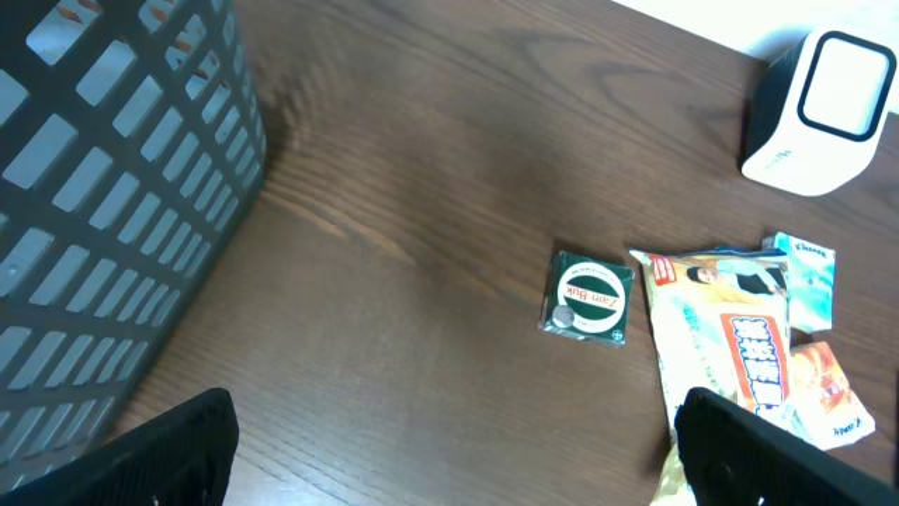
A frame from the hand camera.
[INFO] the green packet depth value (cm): 35.7
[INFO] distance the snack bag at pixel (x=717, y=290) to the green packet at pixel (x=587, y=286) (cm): 9.5
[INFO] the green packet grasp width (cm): 6.4
